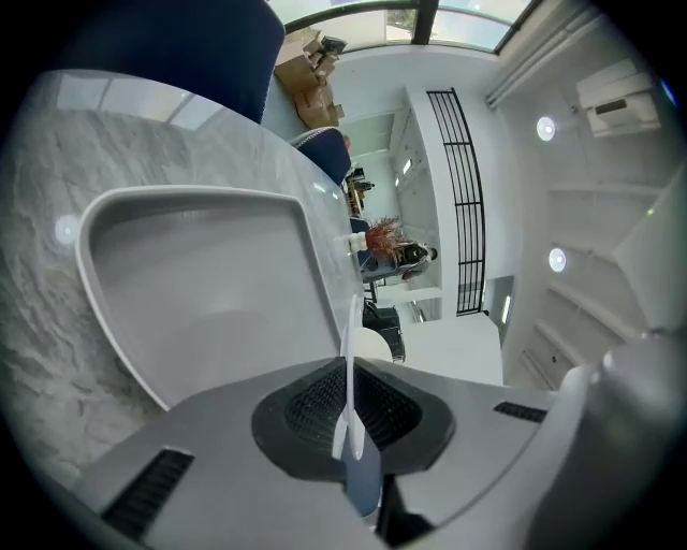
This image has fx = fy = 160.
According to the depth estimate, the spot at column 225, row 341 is 0.11 metres from the camera.
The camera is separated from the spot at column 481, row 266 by 3.50 metres.
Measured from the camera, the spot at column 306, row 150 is 0.41 metres away.
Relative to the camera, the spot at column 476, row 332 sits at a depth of 3.30 metres.
